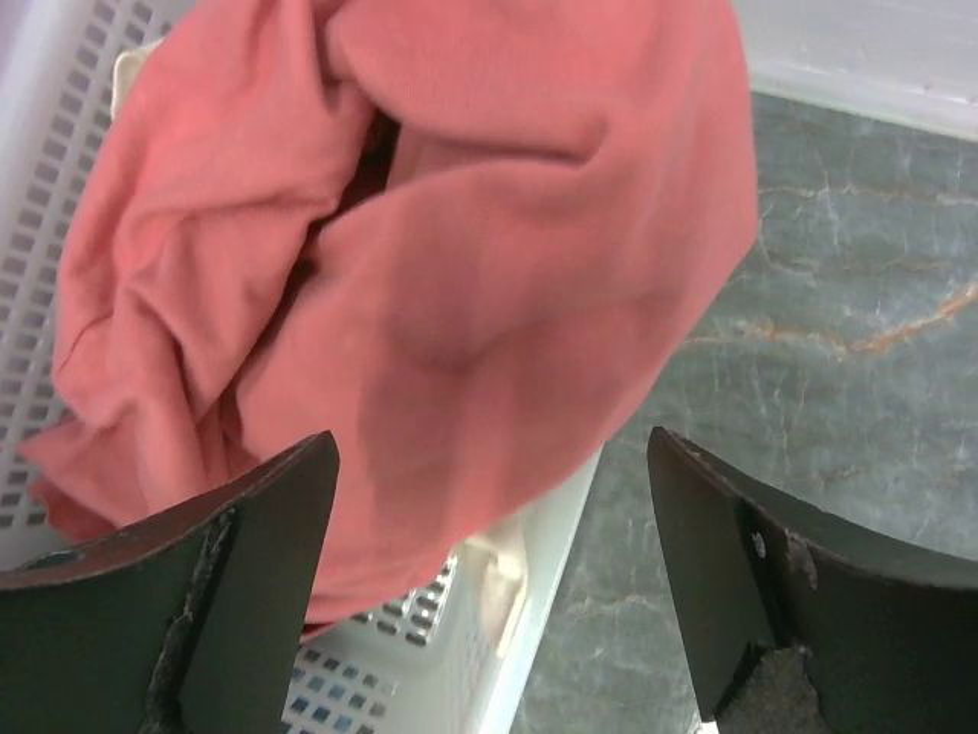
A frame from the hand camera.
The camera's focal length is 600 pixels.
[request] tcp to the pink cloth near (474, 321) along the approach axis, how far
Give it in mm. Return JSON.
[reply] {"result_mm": 23}
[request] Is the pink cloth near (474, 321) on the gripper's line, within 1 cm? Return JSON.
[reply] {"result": false}
